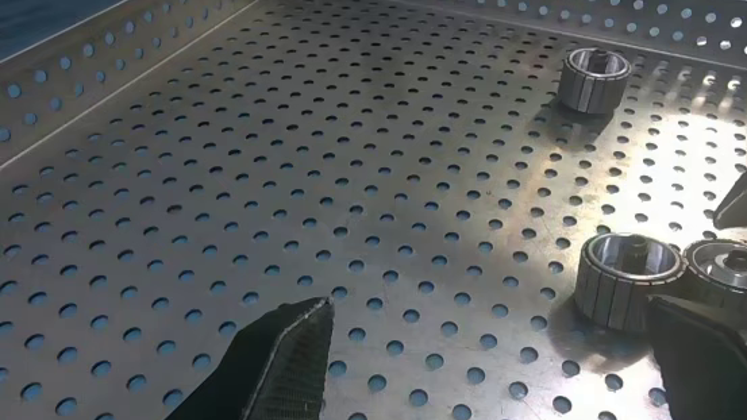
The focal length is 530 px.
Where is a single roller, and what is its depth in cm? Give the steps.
Location: (597, 79)
Opposite edges: (561, 74), (625, 90)
Size in the image = √((625 - 561)² + (90 - 74)²) = 66 px
True size ≈ 3.5 cm
Depth = focal length × true size / size in the image = 530 × 3.5 / 66 = 28.1 cm
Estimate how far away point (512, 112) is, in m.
0.294
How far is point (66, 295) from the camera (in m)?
0.199
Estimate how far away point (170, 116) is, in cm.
28.1
